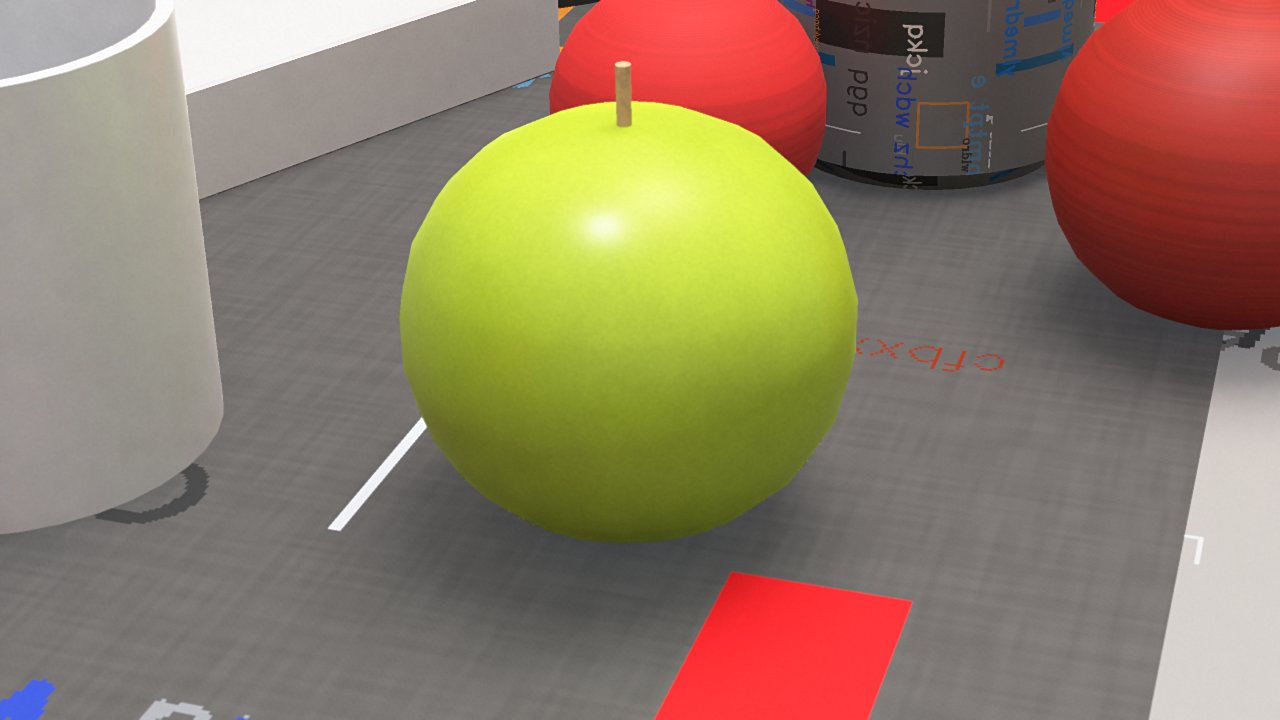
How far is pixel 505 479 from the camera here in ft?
1.115

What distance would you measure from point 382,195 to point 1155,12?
0.601 feet

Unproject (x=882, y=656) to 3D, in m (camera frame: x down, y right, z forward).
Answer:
(0.046, 0.038, 0.335)

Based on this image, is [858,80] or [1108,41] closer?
[1108,41]

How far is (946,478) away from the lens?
1.252ft

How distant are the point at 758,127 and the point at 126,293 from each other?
140mm

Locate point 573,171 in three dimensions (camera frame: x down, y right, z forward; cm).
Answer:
(-2.9, -1.0, 33.3)

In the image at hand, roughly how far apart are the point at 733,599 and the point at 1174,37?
0.458 feet

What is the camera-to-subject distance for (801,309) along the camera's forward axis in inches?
13.15

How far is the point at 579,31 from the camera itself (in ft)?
1.500

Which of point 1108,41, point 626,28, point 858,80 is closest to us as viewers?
point 1108,41

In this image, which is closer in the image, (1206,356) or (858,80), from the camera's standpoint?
(1206,356)

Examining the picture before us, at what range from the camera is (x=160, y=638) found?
1.123 feet

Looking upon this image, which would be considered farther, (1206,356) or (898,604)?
(1206,356)

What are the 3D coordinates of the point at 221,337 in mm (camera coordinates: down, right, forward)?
(-5, -85, 436)

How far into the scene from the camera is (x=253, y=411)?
0.408 meters

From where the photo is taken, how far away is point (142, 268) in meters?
0.367

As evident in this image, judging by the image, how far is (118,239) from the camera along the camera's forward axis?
36.1 cm

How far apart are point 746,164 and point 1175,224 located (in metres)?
0.100

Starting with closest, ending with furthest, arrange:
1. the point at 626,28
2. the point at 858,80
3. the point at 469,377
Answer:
the point at 469,377 < the point at 626,28 < the point at 858,80

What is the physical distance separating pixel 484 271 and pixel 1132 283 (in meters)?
0.145

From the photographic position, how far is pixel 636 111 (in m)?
0.350

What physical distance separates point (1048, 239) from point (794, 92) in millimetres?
68
